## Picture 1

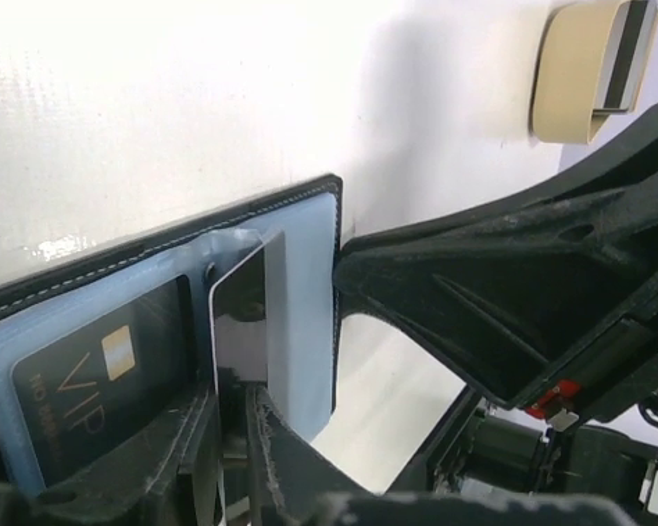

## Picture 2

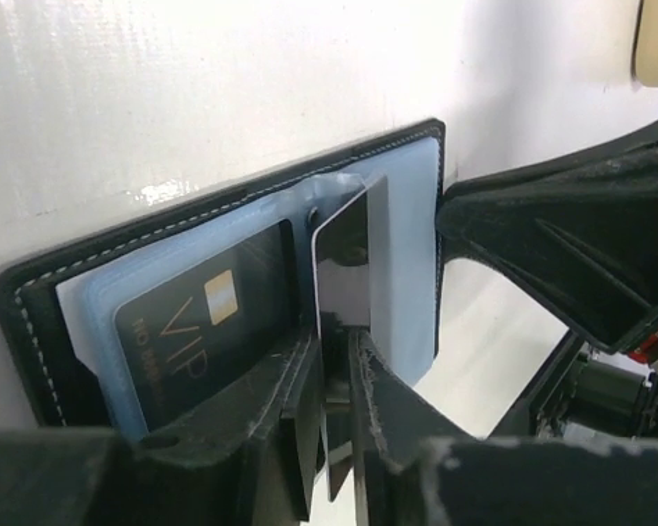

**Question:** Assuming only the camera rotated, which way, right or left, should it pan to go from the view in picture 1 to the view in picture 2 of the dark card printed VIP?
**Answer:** left

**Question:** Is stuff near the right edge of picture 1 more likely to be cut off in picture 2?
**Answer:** yes

